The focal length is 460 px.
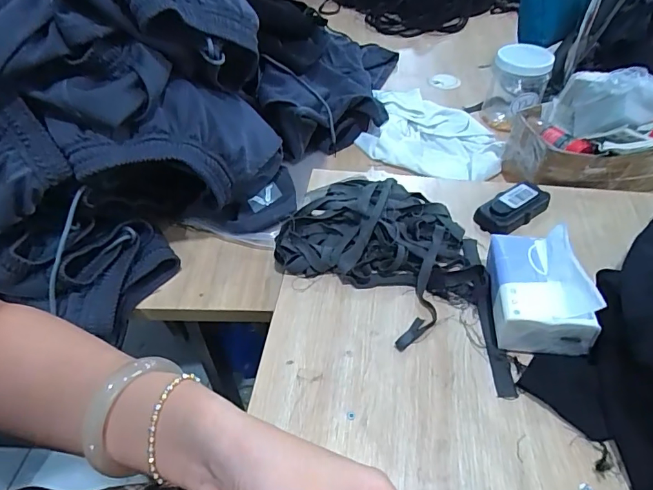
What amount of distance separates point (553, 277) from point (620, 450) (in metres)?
0.161

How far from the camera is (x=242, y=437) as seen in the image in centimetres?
22.6

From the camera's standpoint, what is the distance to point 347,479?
221 millimetres

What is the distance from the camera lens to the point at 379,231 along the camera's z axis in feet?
1.777

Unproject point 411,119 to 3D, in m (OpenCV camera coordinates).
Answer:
(0.148, -0.220, 0.798)

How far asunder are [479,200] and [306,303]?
0.918 feet

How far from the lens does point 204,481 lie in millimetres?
231

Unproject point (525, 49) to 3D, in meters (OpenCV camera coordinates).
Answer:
(0.352, -0.346, 0.811)

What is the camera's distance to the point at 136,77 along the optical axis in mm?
510

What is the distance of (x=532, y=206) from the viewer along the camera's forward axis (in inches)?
23.64

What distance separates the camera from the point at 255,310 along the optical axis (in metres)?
0.571

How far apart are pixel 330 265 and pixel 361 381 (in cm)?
14.6

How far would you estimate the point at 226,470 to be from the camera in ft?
0.713

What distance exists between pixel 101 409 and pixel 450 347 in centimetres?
33.6

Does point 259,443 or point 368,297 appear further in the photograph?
point 368,297

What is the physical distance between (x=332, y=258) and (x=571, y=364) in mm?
270

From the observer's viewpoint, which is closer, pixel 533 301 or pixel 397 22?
pixel 533 301

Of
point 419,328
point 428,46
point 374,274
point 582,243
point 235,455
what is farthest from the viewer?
point 428,46

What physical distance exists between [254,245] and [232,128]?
0.520ft

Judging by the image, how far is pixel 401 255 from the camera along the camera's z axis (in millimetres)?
537

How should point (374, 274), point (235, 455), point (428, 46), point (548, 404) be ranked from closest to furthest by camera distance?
point (235, 455)
point (548, 404)
point (374, 274)
point (428, 46)

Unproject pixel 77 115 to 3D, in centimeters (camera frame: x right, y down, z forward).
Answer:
(-27.2, -14.1, 49.6)

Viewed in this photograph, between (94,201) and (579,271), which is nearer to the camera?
(579,271)
